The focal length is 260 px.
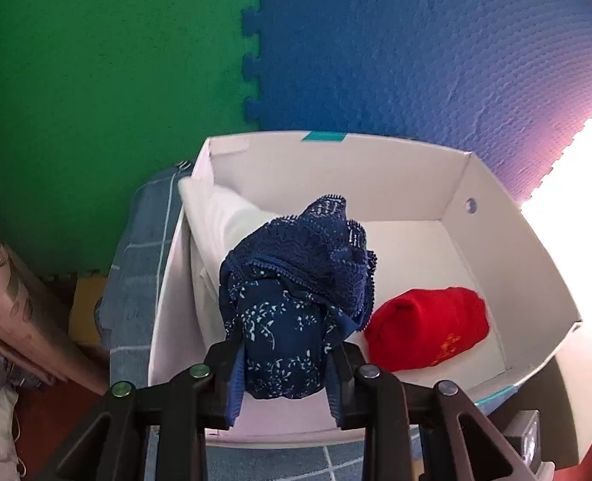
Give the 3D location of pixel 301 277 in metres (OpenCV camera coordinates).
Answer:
(0.002, 0.014, 0.098)

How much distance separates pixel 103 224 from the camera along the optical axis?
437 mm

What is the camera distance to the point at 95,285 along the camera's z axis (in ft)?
1.633

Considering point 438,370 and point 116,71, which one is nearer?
point 438,370

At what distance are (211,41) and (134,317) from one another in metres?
0.354

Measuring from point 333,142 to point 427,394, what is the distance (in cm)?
20.4

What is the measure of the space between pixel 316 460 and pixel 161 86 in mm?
468

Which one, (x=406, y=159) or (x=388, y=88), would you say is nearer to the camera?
(x=406, y=159)

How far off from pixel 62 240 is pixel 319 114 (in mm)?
609

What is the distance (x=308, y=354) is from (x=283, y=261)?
37mm

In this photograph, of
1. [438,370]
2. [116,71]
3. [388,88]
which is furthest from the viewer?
[388,88]

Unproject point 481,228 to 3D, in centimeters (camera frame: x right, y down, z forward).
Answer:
(21.2, -1.5, 24.7)

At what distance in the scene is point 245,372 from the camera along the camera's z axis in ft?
0.295

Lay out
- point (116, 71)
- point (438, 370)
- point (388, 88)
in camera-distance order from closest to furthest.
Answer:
point (438, 370) < point (116, 71) < point (388, 88)

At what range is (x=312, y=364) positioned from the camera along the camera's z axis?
0.092 meters

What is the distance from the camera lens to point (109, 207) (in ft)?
1.364

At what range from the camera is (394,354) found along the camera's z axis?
174mm

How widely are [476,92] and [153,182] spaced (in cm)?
61.0

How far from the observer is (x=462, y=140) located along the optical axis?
45.9 centimetres

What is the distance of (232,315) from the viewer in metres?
0.102

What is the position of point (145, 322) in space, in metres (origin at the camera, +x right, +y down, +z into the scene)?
(-0.143, 0.077, 0.212)

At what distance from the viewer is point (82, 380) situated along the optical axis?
14.16 inches
